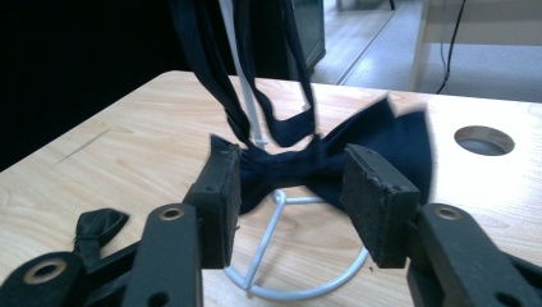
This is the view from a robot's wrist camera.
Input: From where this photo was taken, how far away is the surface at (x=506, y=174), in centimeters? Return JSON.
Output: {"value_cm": 24.1}
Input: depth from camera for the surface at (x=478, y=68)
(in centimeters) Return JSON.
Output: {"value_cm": 158.3}
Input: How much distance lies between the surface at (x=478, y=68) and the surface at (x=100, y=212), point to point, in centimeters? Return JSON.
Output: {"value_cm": 196.9}
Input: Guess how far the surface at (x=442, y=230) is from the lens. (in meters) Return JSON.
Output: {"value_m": 0.063}
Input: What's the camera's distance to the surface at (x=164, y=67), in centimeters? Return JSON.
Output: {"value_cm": 131.8}
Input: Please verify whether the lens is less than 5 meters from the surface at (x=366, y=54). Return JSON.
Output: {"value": true}
